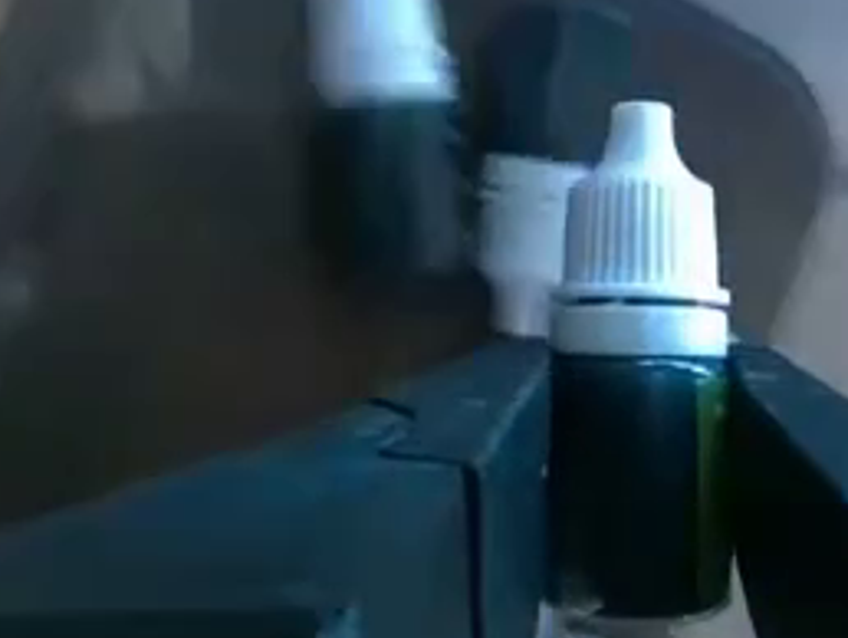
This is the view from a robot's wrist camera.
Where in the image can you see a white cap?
x=642, y=235
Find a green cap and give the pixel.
Not in frame.
